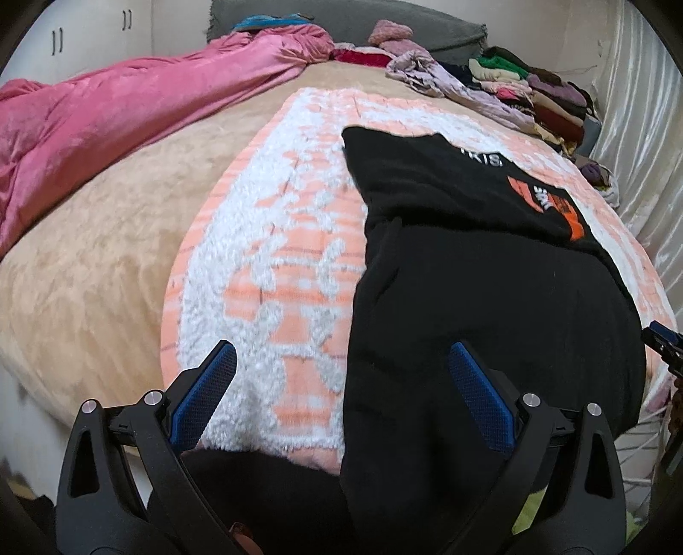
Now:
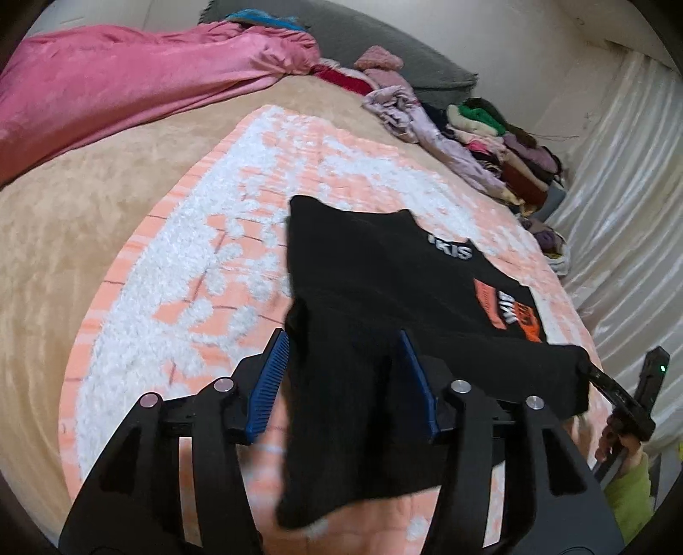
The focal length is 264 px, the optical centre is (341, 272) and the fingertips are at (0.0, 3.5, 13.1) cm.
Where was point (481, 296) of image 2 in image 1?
[516, 188]
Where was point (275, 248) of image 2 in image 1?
[338, 163]
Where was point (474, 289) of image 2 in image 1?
[508, 183]
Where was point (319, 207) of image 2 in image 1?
[365, 131]
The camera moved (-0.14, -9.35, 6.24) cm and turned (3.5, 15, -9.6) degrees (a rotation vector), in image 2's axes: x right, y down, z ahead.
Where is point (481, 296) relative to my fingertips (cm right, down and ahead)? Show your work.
Match in image 1: (516, 188)
Lens distortion: too large to triangulate
Depth ≈ 29.7 cm
Right of the camera ≈ 17.7 cm
Down from the camera ≈ 3.1 cm
From the fingertips = (right, down, depth) − fingertips = (17.7, 3.1, 29.7) − (0.0, 3.5, 13.1) = (17.7, -0.4, 16.6) cm
Between the fingers? no
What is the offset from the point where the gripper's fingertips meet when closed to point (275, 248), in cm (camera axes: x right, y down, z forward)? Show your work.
Match in image 1: (338, 163)
Lens distortion: too large to triangulate
Depth ≈ 22.5 cm
Right of the camera = (x − centre x) × depth ÷ focal length = (275 − 341) × 22.5 ÷ 264 = -5.6 cm
Down from the camera = (y − centre y) × depth ÷ focal length = (248 − 272) × 22.5 ÷ 264 = -2.0 cm
From the fingertips = (right, down, depth) − fingertips = (-5.6, -2.0, 22.5) − (0.0, 3.5, 13.1) = (-5.6, -5.5, 9.4) cm
Between the fingers? no
